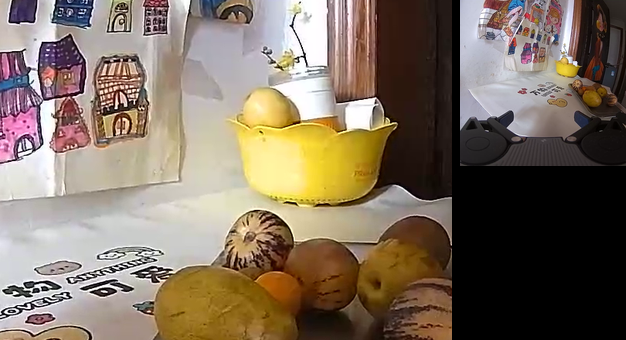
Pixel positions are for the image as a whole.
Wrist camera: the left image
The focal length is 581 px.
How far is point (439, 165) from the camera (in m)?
0.944
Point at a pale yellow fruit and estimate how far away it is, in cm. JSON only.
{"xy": [268, 108], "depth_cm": 62.7}
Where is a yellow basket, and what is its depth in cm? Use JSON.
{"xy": [312, 166], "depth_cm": 64.2}
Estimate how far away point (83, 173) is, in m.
0.599
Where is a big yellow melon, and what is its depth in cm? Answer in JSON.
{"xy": [224, 332], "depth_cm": 26.3}
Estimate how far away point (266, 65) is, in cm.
78.9
